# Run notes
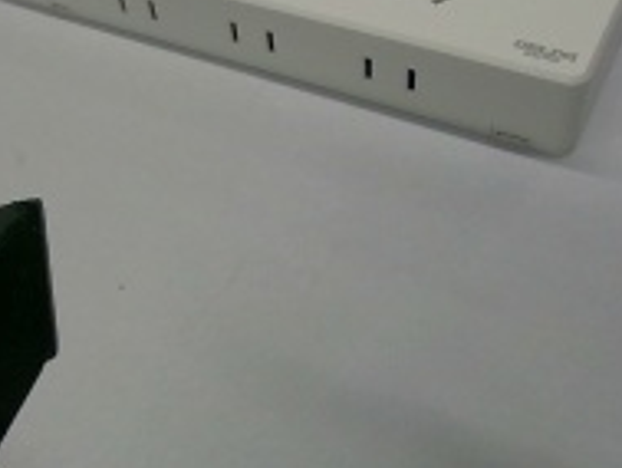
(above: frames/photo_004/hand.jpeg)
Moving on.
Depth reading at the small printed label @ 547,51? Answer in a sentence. The camera is 17.2 cm from the small printed label @ 547,51.
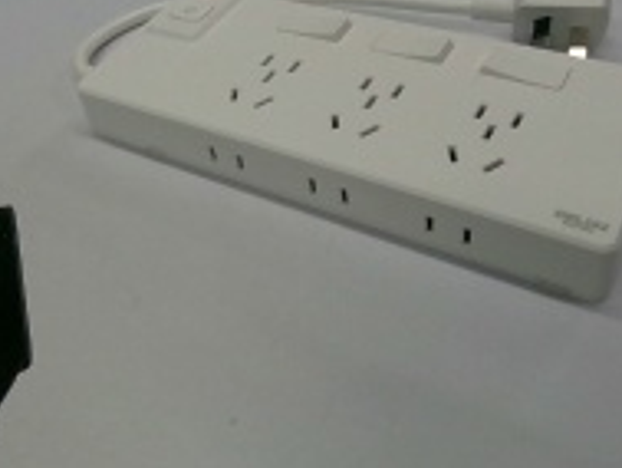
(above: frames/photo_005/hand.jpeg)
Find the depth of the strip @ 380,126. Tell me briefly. Roughly 24.6 cm.
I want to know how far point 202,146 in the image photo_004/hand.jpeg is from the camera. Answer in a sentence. That's 19.5 cm.
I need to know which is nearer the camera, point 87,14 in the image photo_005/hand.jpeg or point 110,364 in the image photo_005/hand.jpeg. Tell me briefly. Point 110,364 in the image photo_005/hand.jpeg, it seems.
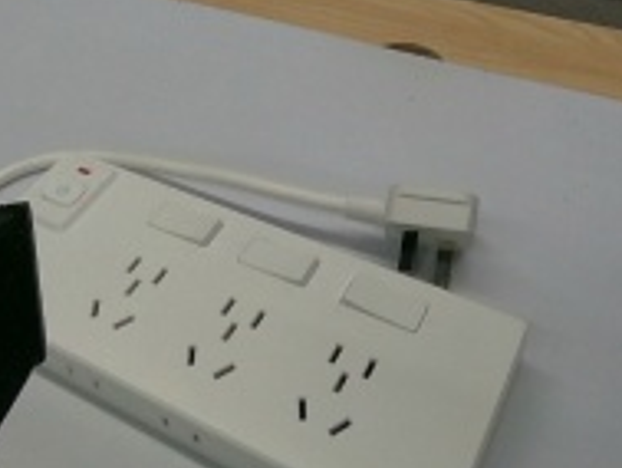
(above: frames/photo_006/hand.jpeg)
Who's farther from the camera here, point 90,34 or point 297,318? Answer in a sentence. Point 90,34, it's more distant.
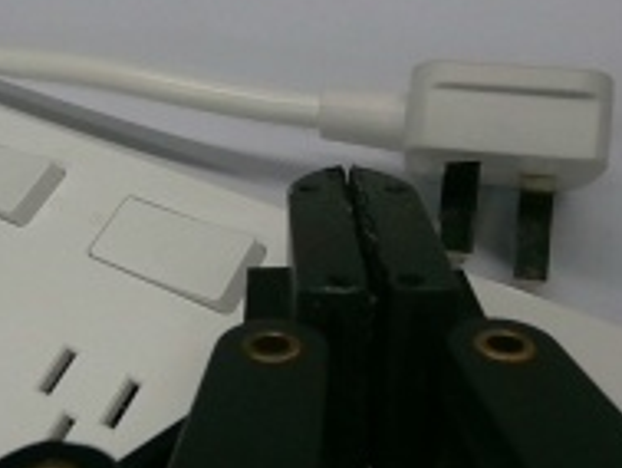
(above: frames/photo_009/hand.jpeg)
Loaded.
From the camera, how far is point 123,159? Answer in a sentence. The depth is 13.5 cm.
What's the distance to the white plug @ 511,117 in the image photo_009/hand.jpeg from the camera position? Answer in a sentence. It's roughly 12.3 cm from the lens.
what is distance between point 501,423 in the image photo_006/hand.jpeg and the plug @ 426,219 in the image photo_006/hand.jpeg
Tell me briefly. roughly 7.8 cm
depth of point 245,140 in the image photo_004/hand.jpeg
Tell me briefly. 19.6 cm.
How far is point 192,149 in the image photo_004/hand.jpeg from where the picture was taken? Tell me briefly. 19.5 cm from the camera.
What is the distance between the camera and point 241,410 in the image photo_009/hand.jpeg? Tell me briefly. Somewhere near 6.5 cm.
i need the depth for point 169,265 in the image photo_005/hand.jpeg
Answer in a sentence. It's roughly 24.9 cm from the lens.
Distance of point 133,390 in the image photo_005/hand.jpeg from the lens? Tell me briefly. Maybe 21.8 cm.
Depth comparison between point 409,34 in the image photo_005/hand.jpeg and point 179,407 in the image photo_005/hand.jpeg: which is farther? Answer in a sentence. My answer is point 409,34 in the image photo_005/hand.jpeg.
